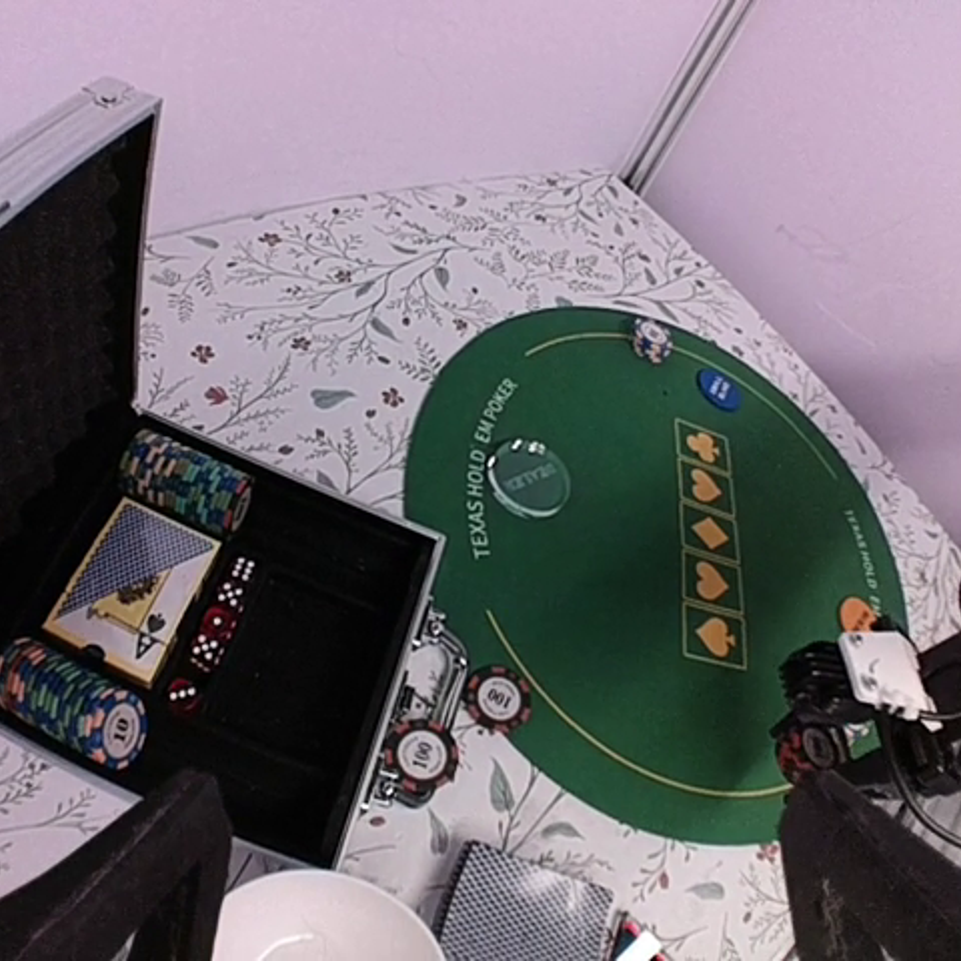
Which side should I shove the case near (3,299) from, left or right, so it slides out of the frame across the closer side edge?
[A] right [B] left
[A] right
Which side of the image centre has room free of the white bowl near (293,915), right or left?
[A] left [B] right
[B] right
